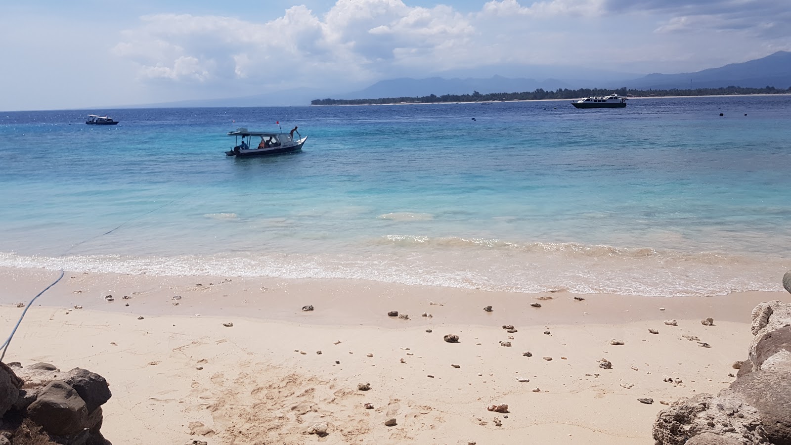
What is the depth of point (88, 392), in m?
3.500
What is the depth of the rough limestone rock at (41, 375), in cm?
350.8
